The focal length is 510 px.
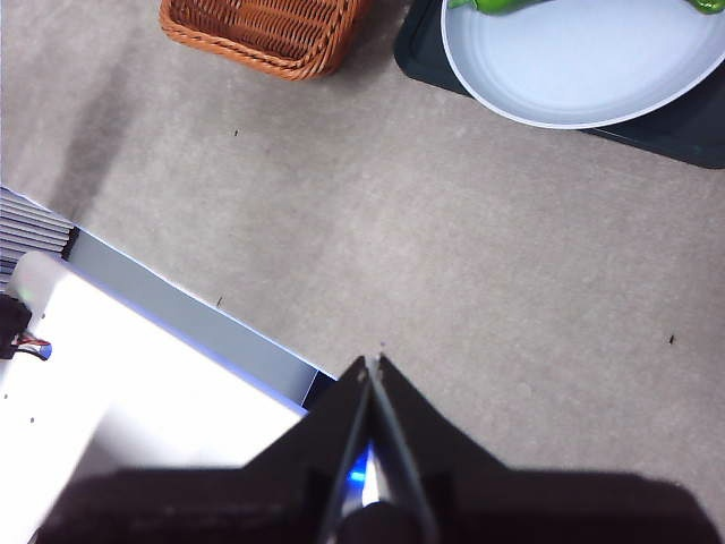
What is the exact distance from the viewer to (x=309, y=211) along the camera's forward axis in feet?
1.433

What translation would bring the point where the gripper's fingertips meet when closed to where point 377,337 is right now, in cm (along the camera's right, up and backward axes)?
(0.5, -2.6, -25.9)

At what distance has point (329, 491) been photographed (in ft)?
0.239

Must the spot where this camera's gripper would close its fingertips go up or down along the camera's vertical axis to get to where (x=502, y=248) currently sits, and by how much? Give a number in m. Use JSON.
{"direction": "up", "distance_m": 0.041}

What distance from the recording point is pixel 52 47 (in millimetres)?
626

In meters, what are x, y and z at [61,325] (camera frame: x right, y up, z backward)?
(-0.326, -0.058, -0.540)

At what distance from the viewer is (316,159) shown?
0.444 meters

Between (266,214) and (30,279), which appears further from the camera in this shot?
(30,279)

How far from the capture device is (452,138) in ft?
1.304

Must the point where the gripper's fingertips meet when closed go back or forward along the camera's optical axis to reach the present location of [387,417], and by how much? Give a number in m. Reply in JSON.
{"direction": "back", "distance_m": 0.035}

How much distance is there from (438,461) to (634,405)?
287mm

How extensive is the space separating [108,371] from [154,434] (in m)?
0.086

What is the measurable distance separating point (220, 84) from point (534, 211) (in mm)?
330

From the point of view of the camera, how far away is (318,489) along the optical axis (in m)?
0.067

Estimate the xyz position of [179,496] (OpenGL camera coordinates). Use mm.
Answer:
(-20, -24, -54)

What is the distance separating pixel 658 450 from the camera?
30.9cm

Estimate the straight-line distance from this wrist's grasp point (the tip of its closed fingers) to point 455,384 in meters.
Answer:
0.244

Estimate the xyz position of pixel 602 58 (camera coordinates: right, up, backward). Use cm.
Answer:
(16.0, 14.7, -35.7)

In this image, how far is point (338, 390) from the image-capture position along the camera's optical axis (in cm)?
10.7

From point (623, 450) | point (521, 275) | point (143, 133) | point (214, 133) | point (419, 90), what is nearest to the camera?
point (623, 450)

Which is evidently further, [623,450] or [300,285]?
[300,285]

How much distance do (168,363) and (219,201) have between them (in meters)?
0.156

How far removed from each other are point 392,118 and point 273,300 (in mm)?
183

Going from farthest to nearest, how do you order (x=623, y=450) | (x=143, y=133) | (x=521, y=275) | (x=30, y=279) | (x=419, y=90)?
1. (x=30, y=279)
2. (x=143, y=133)
3. (x=419, y=90)
4. (x=521, y=275)
5. (x=623, y=450)

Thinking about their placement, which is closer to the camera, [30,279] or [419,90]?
[419,90]

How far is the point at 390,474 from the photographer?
100mm

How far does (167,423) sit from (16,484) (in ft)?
0.689
